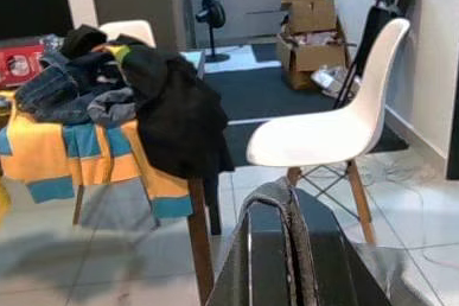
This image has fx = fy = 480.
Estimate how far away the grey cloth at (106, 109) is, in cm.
92.0
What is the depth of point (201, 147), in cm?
97.8
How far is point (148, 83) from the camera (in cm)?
97.4
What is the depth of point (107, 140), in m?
0.95
